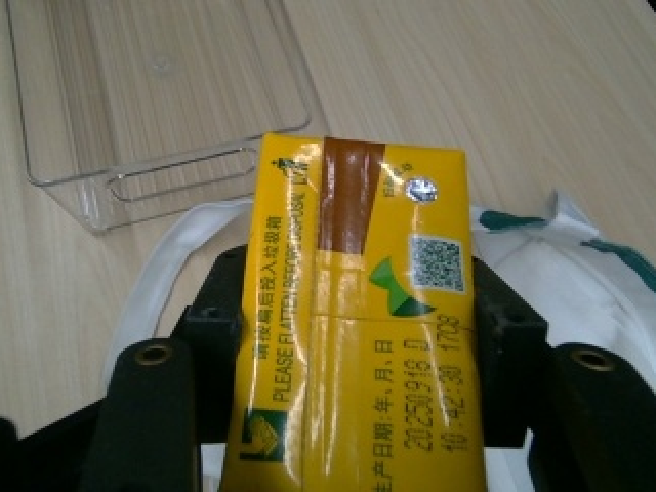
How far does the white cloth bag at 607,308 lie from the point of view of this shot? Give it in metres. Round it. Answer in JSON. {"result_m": 0.28}
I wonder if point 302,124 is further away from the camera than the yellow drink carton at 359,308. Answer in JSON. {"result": true}
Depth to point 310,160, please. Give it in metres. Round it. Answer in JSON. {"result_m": 0.09}
